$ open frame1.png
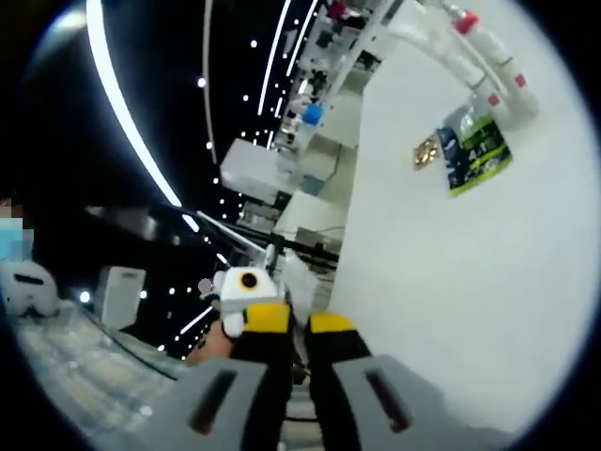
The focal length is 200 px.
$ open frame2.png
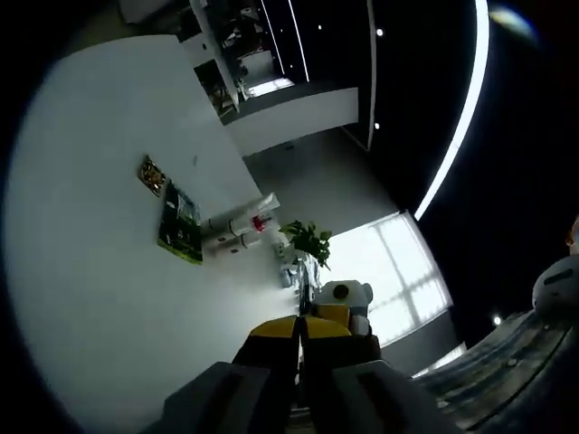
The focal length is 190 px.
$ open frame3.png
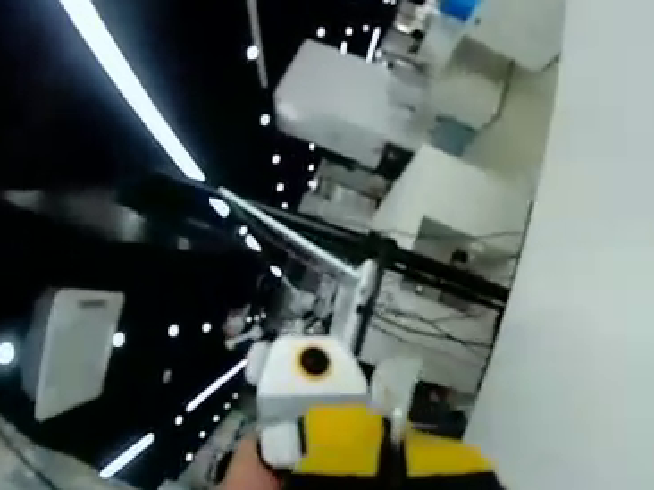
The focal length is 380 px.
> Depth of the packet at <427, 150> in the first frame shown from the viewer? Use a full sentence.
The camera is separated from the packet at <427, 150> in the first frame shown by 29 cm.
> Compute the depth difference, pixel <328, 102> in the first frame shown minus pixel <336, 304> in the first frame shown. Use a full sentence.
From the viewpoint, pixel <328, 102> in the first frame shown is farther than pixel <336, 304> in the first frame shown by approximately 205 cm.
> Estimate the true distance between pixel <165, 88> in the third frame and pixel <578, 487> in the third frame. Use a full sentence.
The distance of pixel <165, 88> in the third frame from pixel <578, 487> in the third frame is about 349 cm.
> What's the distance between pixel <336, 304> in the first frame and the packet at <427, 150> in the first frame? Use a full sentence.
distance from pixel <336, 304> in the first frame to the packet at <427, 150> in the first frame is roughly 39 cm
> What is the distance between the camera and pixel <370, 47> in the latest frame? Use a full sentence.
Pixel <370, 47> in the latest frame appears at a camera distance of 517 cm.
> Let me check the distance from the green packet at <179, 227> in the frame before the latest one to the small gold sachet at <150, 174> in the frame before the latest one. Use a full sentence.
The distance of the green packet at <179, 227> in the frame before the latest one from the small gold sachet at <150, 174> in the frame before the latest one is about 11 cm.
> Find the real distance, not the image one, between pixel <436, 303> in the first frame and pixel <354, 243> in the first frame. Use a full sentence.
As the crow flies, pixel <436, 303> in the first frame to pixel <354, 243> in the first frame is 30 cm.
